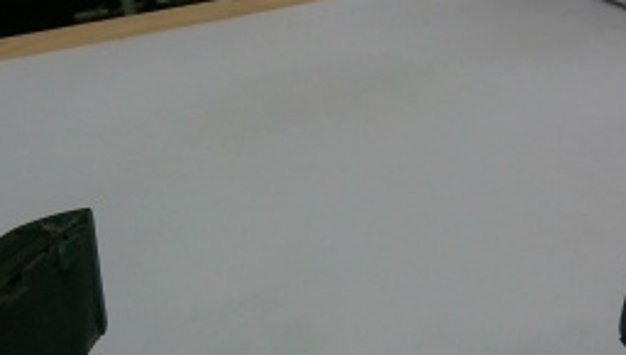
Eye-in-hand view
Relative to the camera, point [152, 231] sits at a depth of 9.1 in.
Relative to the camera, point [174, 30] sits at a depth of 16.0 in.
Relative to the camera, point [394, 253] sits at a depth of 8.7 in.
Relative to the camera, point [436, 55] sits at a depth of 14.6 in.
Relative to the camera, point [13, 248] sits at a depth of 2.9 in.
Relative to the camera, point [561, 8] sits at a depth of 17.3 in.
